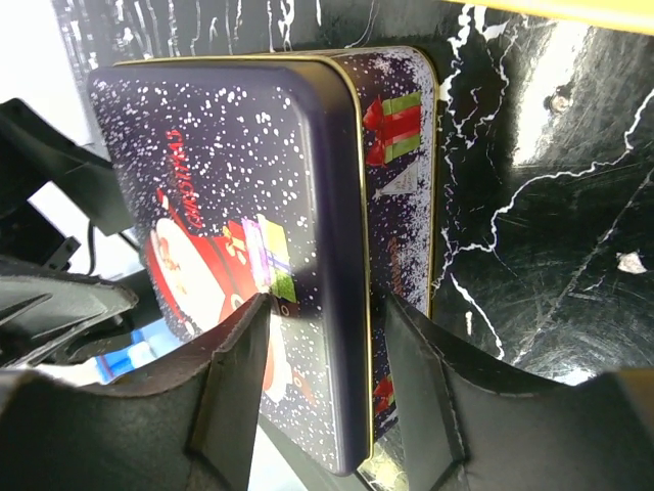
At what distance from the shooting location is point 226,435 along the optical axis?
8.7 centimetres

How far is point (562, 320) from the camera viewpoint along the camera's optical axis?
0.132 meters

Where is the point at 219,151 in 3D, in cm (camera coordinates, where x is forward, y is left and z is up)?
(13.2, 3.7, 3.2)

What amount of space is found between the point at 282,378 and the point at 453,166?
10.6 centimetres

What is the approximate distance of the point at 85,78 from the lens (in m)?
0.469

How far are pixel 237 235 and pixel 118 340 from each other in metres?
0.344

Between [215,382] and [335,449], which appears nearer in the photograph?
[215,382]

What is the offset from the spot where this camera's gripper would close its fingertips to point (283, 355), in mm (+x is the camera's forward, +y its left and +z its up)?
(6, 17, -22)

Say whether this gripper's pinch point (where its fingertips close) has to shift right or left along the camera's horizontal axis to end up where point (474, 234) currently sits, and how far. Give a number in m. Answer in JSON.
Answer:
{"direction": "right", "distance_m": 0.054}

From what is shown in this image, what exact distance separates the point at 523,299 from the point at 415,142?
67 millimetres

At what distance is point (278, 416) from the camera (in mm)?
183

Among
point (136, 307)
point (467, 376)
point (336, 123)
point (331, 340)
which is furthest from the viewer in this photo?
point (136, 307)

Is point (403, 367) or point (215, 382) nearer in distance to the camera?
point (215, 382)

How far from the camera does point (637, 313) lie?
114 millimetres

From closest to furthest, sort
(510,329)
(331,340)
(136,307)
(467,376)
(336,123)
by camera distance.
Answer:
(467,376), (336,123), (331,340), (510,329), (136,307)

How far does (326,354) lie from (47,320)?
156 mm

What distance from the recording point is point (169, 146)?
0.157 m

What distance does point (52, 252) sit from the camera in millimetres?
265

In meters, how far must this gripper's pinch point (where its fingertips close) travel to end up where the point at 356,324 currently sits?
0.022

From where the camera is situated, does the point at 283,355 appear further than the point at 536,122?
Yes

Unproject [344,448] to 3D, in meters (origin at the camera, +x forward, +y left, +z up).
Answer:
(0.149, -0.005, -0.074)

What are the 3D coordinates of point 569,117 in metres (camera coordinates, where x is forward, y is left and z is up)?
(0.109, -0.065, 0.036)

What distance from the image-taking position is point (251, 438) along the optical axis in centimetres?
11.4

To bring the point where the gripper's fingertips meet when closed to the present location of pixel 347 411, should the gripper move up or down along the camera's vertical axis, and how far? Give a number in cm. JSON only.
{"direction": "down", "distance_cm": 3.8}

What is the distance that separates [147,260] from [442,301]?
17.3 centimetres

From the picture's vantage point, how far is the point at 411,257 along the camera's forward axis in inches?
5.75

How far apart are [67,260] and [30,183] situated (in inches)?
2.10
